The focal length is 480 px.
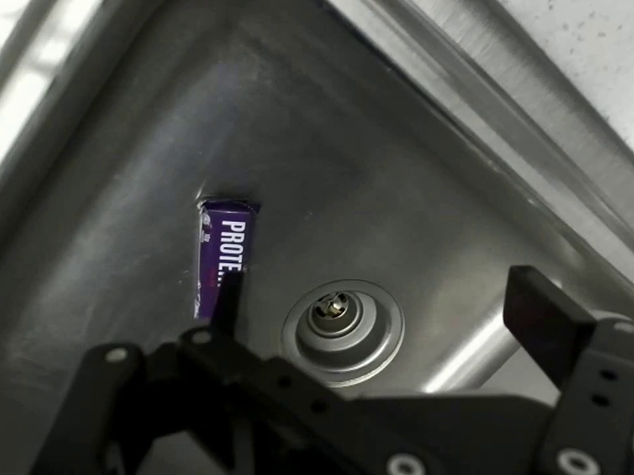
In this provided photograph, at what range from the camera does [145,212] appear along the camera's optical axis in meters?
0.357

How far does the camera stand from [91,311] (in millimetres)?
378

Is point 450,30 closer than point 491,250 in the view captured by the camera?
Yes

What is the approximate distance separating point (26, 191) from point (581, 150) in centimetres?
33.2

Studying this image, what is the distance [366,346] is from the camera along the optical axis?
468 millimetres

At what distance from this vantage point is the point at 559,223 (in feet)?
0.970

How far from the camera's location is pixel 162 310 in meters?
0.394

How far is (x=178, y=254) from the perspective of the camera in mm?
377

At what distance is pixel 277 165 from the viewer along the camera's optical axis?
14.46 inches

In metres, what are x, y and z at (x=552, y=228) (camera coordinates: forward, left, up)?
(0.301, -0.141, 0.005)

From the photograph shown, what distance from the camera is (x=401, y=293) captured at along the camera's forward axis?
444 millimetres

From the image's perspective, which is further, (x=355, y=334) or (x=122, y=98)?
(x=355, y=334)

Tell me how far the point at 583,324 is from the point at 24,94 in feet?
0.731

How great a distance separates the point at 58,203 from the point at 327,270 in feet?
0.711

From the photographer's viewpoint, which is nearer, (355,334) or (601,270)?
(601,270)

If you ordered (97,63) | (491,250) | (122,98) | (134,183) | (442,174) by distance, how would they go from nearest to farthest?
1. (97,63)
2. (122,98)
3. (134,183)
4. (442,174)
5. (491,250)

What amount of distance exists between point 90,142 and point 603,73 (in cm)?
30.8

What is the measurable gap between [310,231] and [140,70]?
17.6cm

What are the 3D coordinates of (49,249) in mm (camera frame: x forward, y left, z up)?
(346, 199, -9)

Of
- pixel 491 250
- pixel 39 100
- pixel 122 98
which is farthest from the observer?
pixel 491 250

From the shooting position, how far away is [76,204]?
33.9cm

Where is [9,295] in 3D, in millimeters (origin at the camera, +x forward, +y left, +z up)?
(349, 231, -44)

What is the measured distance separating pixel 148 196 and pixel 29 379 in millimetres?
189
